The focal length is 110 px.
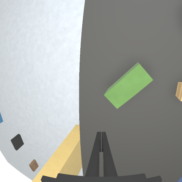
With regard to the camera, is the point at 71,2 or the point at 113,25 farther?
the point at 71,2

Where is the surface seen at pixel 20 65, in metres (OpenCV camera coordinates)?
(-0.945, -0.325, 1.298)

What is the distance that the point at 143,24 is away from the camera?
0.257 m

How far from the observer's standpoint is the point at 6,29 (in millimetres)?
1230

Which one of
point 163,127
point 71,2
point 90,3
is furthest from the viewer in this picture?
point 71,2

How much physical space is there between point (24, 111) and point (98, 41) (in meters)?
1.654

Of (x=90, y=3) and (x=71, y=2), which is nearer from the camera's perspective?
(x=90, y=3)

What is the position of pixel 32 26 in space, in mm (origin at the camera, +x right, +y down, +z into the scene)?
(-696, -733, 1067)

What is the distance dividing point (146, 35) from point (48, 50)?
1.042m

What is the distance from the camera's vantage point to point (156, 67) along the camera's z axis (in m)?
0.281

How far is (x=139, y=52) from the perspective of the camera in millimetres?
287

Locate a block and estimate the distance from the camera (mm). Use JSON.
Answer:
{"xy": [128, 85], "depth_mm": 268}

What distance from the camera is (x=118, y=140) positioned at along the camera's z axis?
400 mm

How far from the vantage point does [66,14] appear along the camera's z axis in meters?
0.907

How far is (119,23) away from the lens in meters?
0.279

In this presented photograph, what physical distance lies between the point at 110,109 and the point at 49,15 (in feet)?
3.763

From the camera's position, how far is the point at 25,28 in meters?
1.107

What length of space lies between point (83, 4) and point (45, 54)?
626mm
